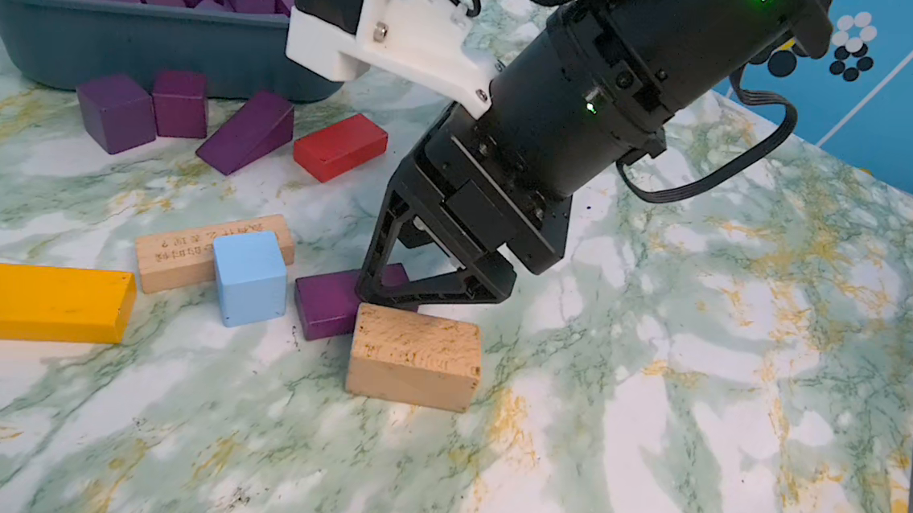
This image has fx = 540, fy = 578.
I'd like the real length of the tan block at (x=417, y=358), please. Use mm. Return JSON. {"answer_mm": 59}
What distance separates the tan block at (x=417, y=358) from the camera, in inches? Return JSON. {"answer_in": 9.6}
